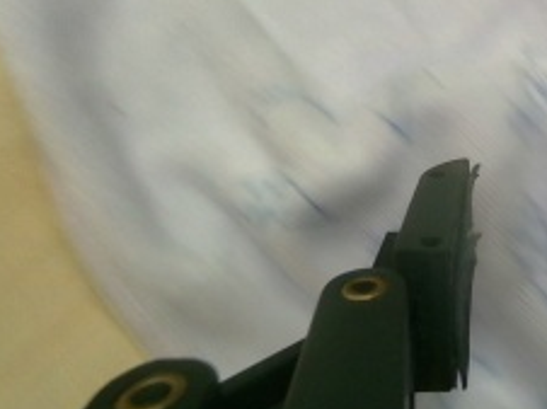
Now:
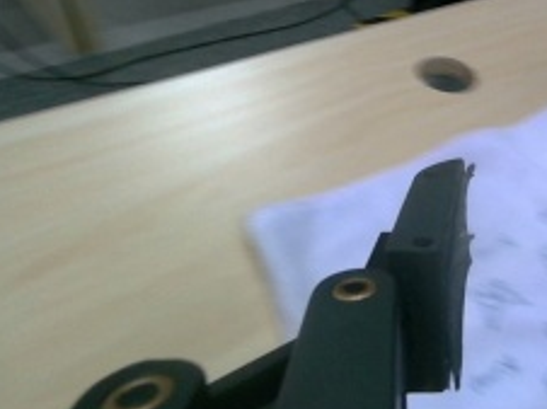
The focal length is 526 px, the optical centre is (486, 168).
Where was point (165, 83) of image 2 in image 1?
out of view
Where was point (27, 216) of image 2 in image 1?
out of view
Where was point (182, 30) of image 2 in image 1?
out of view
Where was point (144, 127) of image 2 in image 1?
out of view
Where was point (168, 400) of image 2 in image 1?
on the gripper
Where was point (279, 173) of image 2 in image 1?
out of view
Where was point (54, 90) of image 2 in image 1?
out of view
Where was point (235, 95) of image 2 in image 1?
out of view
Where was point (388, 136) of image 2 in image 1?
out of view
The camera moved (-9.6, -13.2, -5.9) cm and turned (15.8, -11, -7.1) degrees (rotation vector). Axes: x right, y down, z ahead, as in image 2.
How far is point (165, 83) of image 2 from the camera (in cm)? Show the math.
Match in image 1: out of view, so can't triangulate
Depth by eye ~ 35.0 cm
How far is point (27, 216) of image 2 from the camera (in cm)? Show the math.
Match in image 1: out of view, so can't triangulate
Depth by eye ~ 26.1 cm
